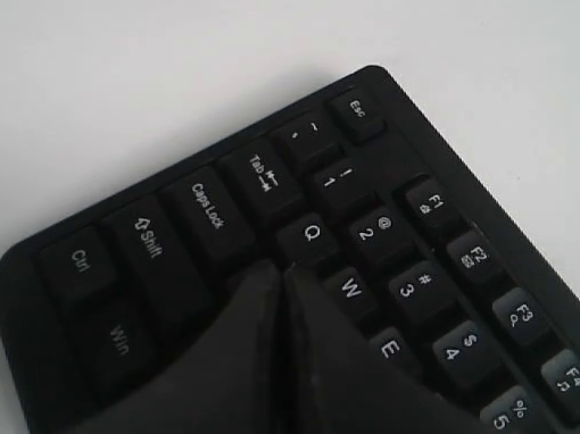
How far does pixel (x=207, y=276) sit from pixel (x=229, y=384), in m? Roughly is fine.
I'd say 0.09 metres.
Pixel (x=50, y=109) vs pixel (x=427, y=292): is the first one nearer the camera? Reply YES or NO.
NO
If I drew a straight line from pixel (x=427, y=292) to pixel (x=33, y=425), how long would it be, in m? Roughly is fine.
The distance is about 0.11 metres.
